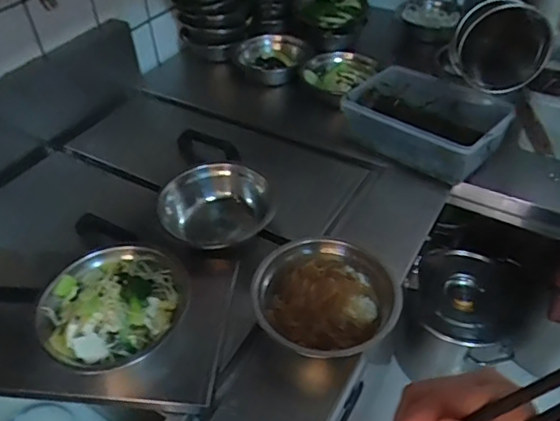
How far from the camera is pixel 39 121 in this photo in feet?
3.397

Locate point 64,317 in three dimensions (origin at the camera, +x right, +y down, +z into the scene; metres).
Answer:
(-0.274, 0.136, 0.636)

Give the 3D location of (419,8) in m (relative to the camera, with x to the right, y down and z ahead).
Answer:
(0.342, -0.496, 1.229)

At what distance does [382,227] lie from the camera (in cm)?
113.9

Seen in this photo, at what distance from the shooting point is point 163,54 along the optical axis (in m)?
1.255

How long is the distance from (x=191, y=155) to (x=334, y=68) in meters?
0.373

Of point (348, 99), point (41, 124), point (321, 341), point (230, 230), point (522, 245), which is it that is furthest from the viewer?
point (522, 245)

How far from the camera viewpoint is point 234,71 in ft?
3.764

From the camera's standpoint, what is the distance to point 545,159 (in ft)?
2.987

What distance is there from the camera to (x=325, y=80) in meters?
1.104

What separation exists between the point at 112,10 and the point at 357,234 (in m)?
0.744

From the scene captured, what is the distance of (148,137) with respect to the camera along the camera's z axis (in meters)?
0.985

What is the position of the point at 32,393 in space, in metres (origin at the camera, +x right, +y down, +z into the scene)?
(-0.306, 0.226, 0.618)

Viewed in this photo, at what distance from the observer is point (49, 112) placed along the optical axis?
104.7cm

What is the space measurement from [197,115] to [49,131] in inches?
12.87

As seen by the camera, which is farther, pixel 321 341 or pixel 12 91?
pixel 12 91

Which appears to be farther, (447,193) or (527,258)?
(527,258)

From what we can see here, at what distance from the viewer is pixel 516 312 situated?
1287 millimetres

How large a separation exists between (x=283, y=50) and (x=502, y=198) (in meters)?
0.593

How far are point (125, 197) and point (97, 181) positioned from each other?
0.191ft

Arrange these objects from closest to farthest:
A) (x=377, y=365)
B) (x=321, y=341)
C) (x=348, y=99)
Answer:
(x=321, y=341), (x=348, y=99), (x=377, y=365)

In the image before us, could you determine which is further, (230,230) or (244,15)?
(244,15)

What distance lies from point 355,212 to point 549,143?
40.5 centimetres
